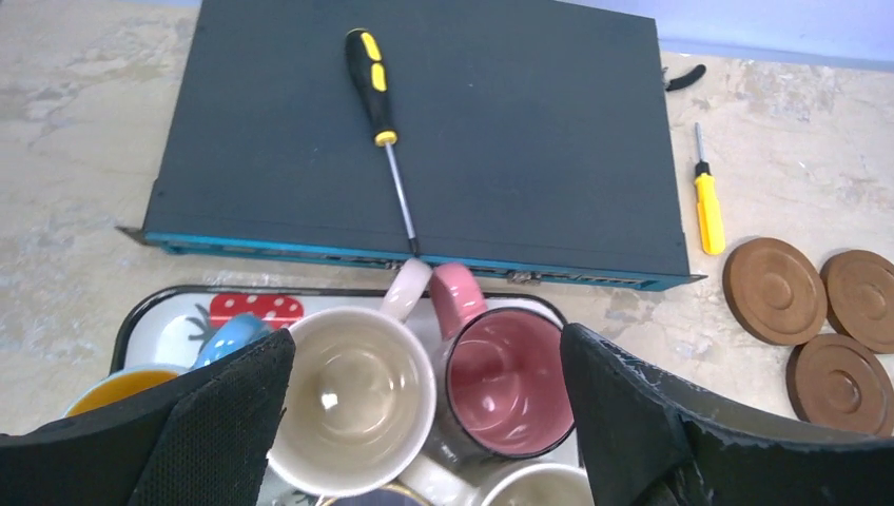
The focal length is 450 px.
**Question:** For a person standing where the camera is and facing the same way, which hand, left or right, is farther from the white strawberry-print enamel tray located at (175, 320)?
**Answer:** Right

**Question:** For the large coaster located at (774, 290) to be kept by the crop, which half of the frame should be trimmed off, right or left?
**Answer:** Left

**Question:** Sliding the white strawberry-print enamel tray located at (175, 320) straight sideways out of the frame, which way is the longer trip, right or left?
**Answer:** Right

